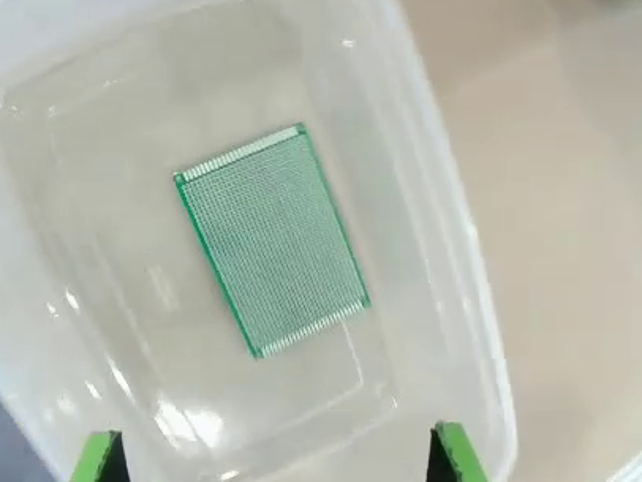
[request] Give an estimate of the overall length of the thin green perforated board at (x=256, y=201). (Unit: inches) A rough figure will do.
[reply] approx. 5 inches
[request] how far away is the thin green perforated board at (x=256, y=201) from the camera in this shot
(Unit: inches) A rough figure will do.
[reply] approx. 13 inches
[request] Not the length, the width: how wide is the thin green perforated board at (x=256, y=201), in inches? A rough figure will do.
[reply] approx. 3 inches
